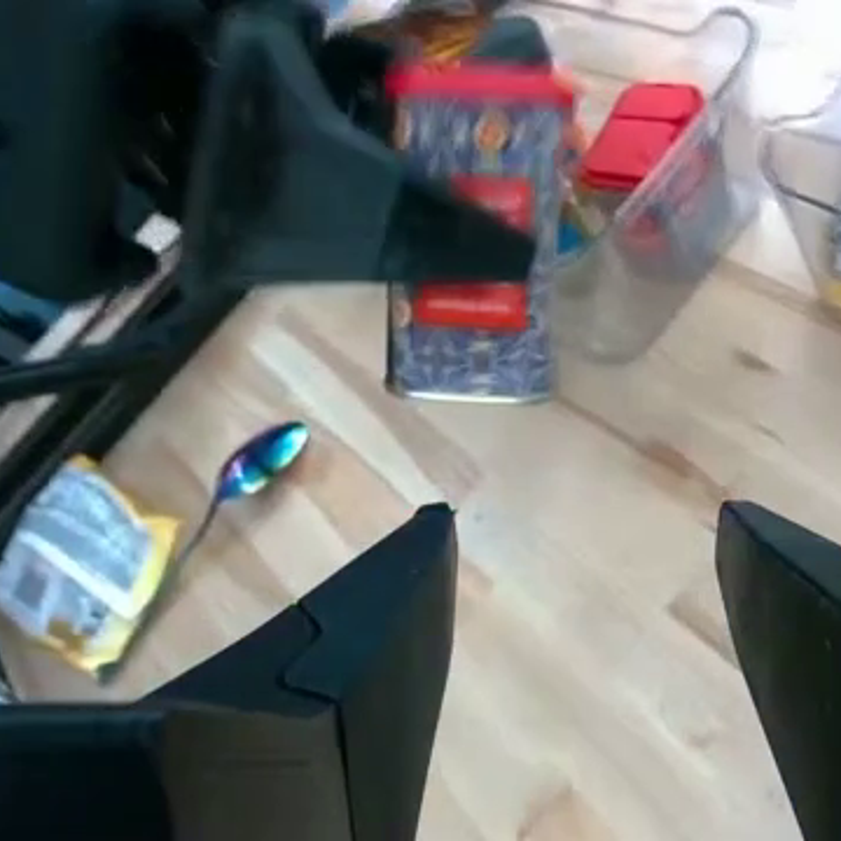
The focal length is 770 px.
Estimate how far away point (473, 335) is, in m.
0.199
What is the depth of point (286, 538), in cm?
46.9
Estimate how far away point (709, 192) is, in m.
0.386
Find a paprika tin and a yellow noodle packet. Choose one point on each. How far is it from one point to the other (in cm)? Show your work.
Paprika tin: pixel (484, 113), depth ~ 18.1 cm
Yellow noodle packet: pixel (75, 575), depth ~ 47.5 cm
Difference in the image plane ~ 32.5 cm
Depth difference = 47.5 - 18.1 = 29.4 cm
Straight-line distance = sqrt(difference in the image plane**2 + depth difference**2) = sqrt(32.5**2 + 29.4**2) = 43.8 cm
